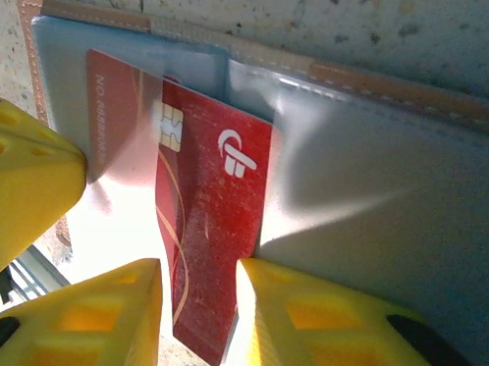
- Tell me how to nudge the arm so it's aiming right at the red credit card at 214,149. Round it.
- right: 0 cm / up: 3 cm
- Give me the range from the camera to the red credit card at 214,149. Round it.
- 8 cm
